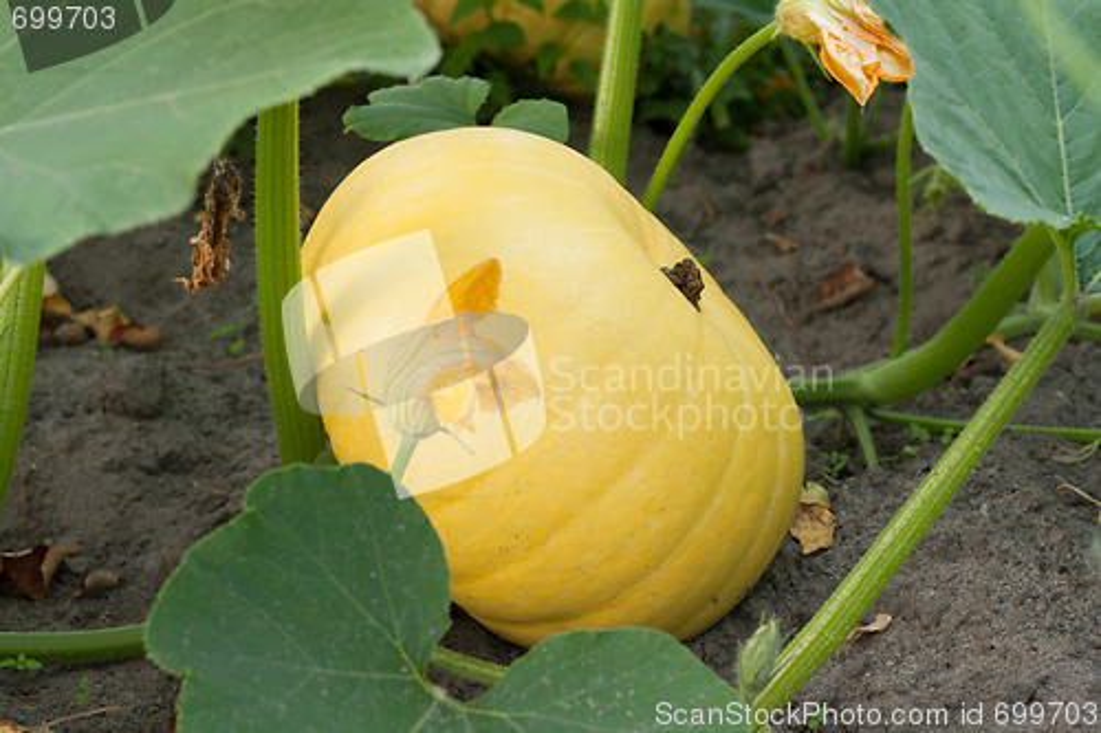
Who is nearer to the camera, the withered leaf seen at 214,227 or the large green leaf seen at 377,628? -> the large green leaf
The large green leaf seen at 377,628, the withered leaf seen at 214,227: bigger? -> the large green leaf
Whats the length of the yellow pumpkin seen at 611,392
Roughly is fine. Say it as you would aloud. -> fourteen inches
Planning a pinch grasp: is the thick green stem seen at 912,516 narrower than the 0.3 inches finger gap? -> no
